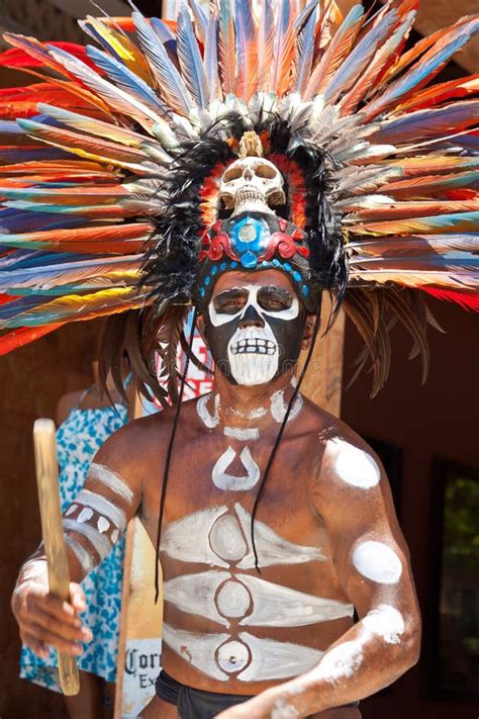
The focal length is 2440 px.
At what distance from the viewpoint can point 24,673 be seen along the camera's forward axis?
8.45 m

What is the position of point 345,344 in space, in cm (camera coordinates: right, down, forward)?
(40, -6, 922)

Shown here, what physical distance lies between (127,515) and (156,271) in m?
0.53

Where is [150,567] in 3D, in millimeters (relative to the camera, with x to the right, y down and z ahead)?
(-246, 572, 6709)

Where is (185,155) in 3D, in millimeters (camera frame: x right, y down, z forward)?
(-117, -444, 5307)

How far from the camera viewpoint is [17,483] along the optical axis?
10.6 meters

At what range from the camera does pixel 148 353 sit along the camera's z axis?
572 centimetres

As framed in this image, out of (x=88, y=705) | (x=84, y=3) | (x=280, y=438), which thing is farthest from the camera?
(x=84, y=3)

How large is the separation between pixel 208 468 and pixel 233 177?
0.63 metres

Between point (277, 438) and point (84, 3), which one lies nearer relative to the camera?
point (277, 438)

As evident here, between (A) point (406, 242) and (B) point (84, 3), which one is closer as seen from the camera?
(A) point (406, 242)

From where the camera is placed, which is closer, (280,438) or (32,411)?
(280,438)

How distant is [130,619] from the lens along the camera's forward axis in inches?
262

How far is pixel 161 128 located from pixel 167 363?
67cm

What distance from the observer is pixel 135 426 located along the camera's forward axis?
542cm

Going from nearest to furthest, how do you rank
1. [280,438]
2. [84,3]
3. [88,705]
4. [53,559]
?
[53,559] < [280,438] < [88,705] < [84,3]

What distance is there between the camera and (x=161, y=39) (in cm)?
578

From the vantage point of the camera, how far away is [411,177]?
533 centimetres

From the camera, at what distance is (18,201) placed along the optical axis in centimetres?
533

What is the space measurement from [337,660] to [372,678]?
0.09 m

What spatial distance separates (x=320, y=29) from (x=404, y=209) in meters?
0.75

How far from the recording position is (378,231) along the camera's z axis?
17.1 feet

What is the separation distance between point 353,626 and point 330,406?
2.07 m
